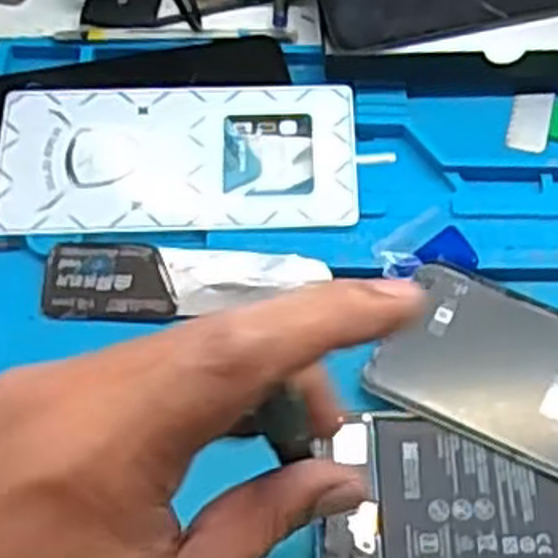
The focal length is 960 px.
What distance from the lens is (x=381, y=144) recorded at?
0.461 meters

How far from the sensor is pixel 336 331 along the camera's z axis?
0.239 metres

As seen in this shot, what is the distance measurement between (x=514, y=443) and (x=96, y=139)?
0.232m

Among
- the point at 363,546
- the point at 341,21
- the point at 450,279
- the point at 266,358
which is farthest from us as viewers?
the point at 341,21

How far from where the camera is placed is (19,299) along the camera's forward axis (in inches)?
16.64

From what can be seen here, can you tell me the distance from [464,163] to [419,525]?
0.588 feet

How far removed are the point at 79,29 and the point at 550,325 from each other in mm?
282

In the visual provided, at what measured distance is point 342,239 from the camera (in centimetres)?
42.7

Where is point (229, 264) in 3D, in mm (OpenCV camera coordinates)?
(-21, -6, 421)

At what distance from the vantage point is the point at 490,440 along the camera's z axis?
1.229 feet

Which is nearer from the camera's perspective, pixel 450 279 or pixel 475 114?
pixel 450 279

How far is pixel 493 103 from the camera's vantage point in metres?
0.479

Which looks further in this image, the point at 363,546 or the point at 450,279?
the point at 450,279

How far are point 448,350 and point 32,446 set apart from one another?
203 millimetres

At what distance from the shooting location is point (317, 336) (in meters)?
0.237

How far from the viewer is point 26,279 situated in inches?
16.84

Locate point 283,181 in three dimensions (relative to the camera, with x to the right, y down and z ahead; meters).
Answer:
(0.003, -0.045, 0.441)

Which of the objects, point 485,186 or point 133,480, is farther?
point 485,186

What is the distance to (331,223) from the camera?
43.0 centimetres

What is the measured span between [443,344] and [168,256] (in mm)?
124

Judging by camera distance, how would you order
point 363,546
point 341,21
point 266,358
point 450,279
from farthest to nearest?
point 341,21, point 450,279, point 363,546, point 266,358

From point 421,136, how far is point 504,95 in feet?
0.188

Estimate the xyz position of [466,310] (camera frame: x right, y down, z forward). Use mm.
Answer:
(80, 14, 405)
